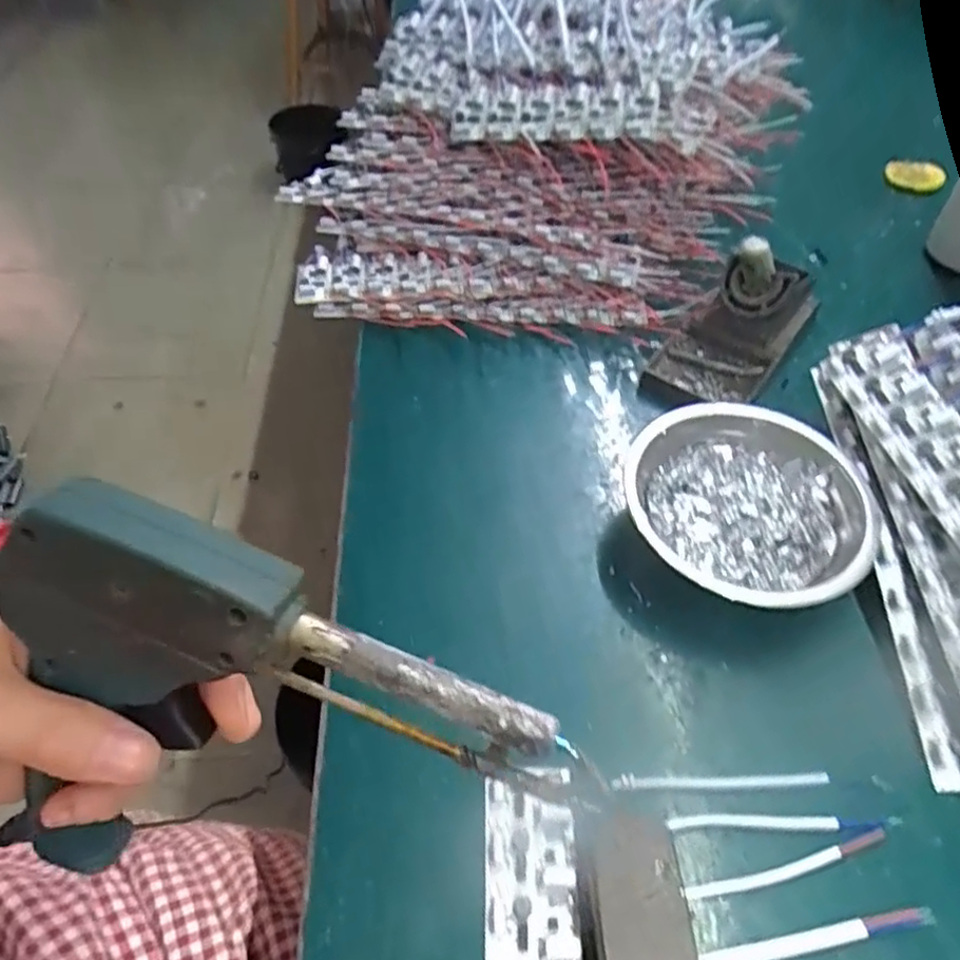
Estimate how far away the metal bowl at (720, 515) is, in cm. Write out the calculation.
Opposite edges: (626, 505), (876, 507)
Actual size ≈ 13.7 cm
Apparent size = √((876 - 626)² + (507 - 505)²) = 250 px
Focal length ≈ 710 px
Distance = focal length × actual size / apparent size = 710 × 13.7 / 250 = 38.9 cm
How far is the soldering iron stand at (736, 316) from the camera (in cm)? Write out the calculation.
Opposite edges: (770, 246), (652, 399)
Actual size ≈ 12.8 cm
Apparent size = √((770 - 652)² + (399 - 246)²) = 193 px
Distance = focal length × actual size / apparent size = 710 × 12.8 / 193 = 47.1 cm
